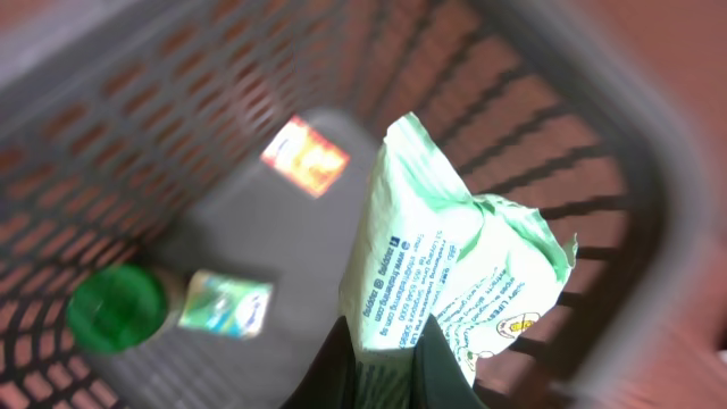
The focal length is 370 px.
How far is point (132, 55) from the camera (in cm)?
18.9
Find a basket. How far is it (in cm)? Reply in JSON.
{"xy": [545, 124], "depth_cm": 24.1}
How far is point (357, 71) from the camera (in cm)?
34.9
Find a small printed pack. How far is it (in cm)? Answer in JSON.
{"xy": [228, 307], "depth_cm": 36.3}
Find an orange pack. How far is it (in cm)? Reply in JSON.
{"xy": [304, 157], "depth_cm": 41.8}
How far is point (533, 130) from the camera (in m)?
0.254
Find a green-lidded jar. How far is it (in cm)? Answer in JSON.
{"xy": [114, 307], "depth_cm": 29.1}
